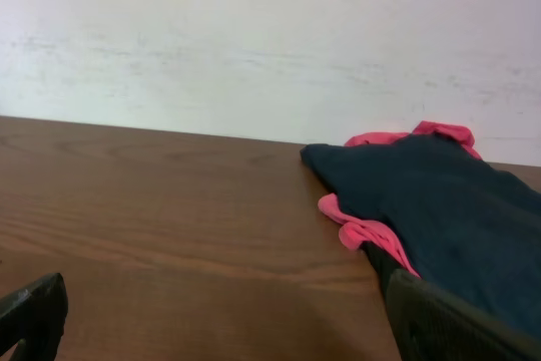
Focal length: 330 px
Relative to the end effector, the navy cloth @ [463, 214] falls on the right.
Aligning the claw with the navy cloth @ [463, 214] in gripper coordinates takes 0.262 m right and 0.111 m down.
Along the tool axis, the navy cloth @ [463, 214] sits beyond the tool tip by 0.236 m.
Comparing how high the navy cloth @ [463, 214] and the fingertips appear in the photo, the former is higher.
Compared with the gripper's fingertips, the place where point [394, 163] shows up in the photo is higher.
